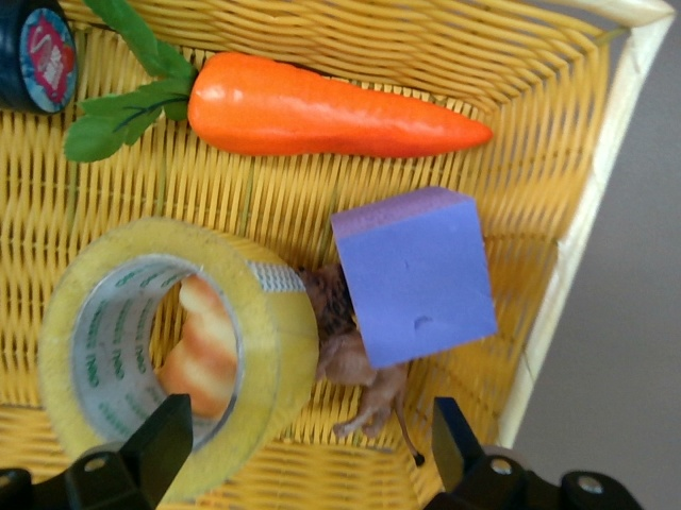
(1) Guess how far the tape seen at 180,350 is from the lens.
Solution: about 0.215 meters
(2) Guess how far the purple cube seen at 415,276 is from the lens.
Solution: about 0.172 meters
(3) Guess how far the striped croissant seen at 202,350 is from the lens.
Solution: about 0.206 meters
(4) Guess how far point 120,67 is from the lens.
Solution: about 0.194 meters
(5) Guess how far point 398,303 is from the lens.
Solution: about 0.174 meters
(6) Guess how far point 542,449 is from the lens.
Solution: about 0.274 meters
